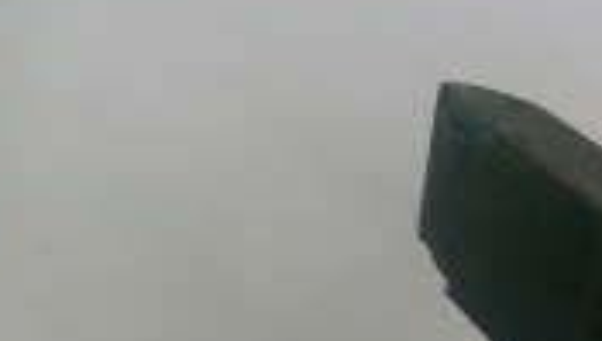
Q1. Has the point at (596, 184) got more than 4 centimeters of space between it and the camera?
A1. Yes.

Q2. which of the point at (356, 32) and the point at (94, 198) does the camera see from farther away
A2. The point at (356, 32).

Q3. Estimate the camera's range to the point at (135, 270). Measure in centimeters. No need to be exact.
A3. 20 centimeters.

